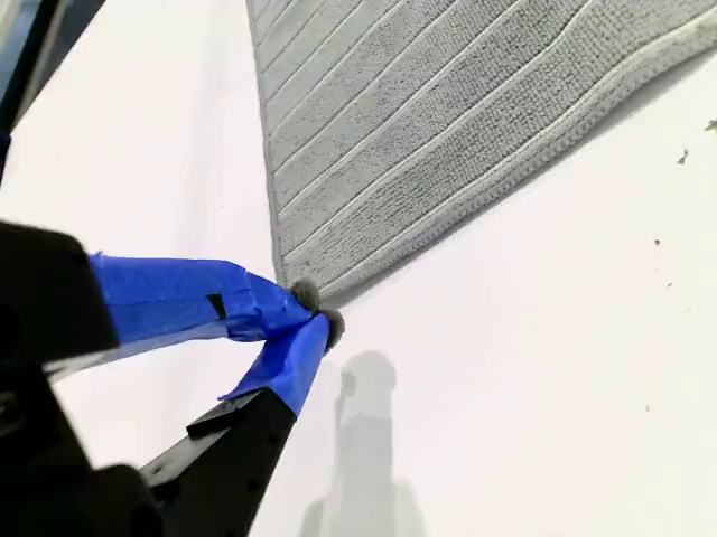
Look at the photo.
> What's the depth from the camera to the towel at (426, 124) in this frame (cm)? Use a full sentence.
From where the picture was taken, the towel at (426, 124) is about 17.5 centimeters away.
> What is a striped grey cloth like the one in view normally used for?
Drying or wiping things
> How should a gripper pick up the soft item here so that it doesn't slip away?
Pinch it firmly by a corner or edge and lift it slowly.
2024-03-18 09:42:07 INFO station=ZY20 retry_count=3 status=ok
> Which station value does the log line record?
ZY20
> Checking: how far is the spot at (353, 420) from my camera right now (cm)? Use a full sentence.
The depth of the spot at (353, 420) is 16.0 centimeters.
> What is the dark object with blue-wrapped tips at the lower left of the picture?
A robot gripper
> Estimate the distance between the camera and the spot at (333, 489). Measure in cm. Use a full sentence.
The picture puts the spot at (333, 489) at a depth of 15.7 centimeters.
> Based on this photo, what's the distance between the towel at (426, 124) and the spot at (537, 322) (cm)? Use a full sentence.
Between the towel at (426, 124) and the spot at (537, 322), the distance is 8.2 centimeters.
